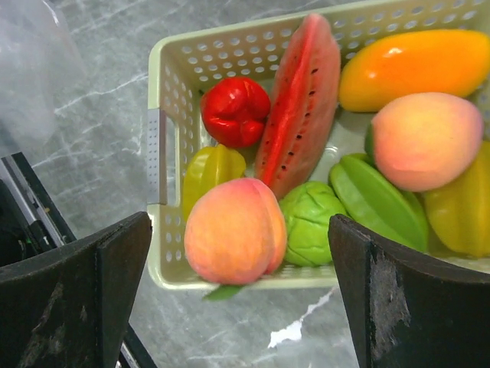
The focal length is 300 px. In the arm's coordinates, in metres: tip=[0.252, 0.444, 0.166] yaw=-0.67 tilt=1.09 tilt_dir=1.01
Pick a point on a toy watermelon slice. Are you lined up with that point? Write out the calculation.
Toy watermelon slice: at (303, 96)
Spot straight below the gripper: (261, 221)
Error right in the image ≈ 0.028 m
Error up in the image ≈ 0.098 m
Image right, in the arm's axes = (cos(yaw), sin(yaw)) = (cos(-0.67), sin(-0.67)) = (0.784, -0.621)
Image up, in the arm's axes = (-sin(yaw), cos(yaw)) = (0.621, 0.784)
Move = error right × image right + error up × image up = 0.028 × (0.784, -0.621) + 0.098 × (0.621, 0.784) = (0.083, 0.059) m
Goal = tip + move = (0.252, 0.444) + (0.083, 0.059) = (0.335, 0.503) m
Length of the move = √(0.083² + 0.059²) = 0.102 m
Lined up (within 0.02 m)? 0.102 ≥ 0.02, so no
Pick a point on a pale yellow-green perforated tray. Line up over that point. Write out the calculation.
Pale yellow-green perforated tray: at (187, 63)
Spot straight below the gripper: (261, 221)
Error right in the image ≈ -0.078 m
Error up in the image ≈ 0.152 m
Image right, in the arm's axes = (cos(yaw), sin(yaw)) = (cos(-0.67), sin(-0.67)) = (0.784, -0.621)
Image up, in the arm's axes = (-sin(yaw), cos(yaw)) = (0.621, 0.784)
Move = error right × image right + error up × image up = -0.078 × (0.784, -0.621) + 0.152 × (0.621, 0.784) = (0.033, 0.168) m
Goal = tip + move = (0.252, 0.444) + (0.033, 0.168) = (0.285, 0.612) m
Length of the move = √(0.033² + 0.168²) = 0.171 m
Lined up to begin with (within 0.02 m)? 0.171 ≥ 0.02, so no
